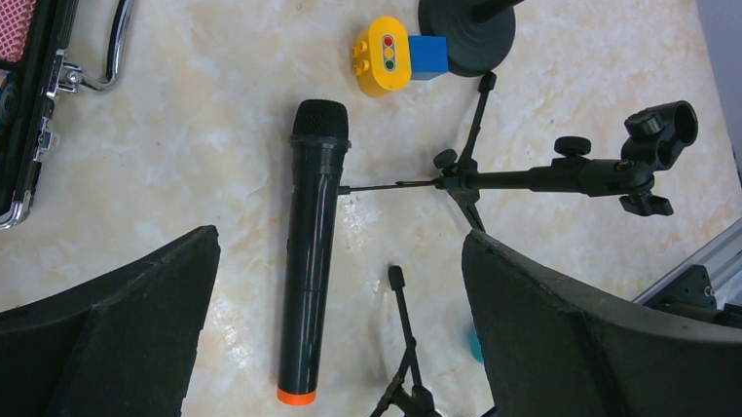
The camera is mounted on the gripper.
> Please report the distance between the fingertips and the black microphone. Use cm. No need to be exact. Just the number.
18
